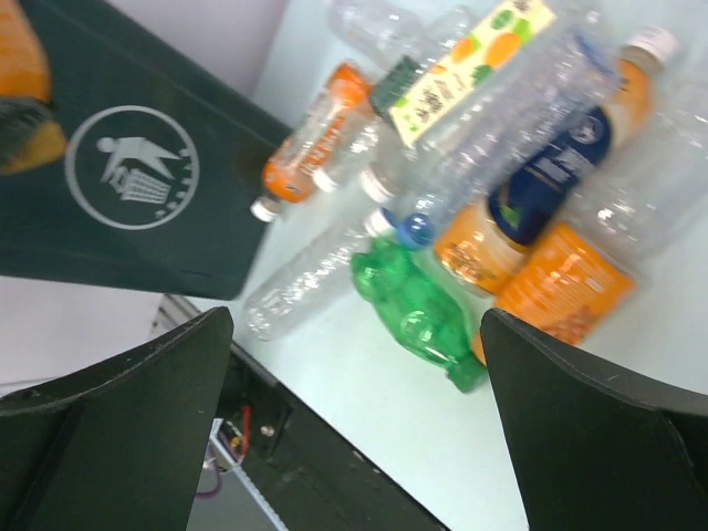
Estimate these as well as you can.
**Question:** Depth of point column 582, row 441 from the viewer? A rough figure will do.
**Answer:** About 8 cm from the camera.

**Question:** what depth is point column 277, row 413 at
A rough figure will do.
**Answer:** The depth is 51 cm.

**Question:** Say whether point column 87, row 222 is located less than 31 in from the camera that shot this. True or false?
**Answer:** True.

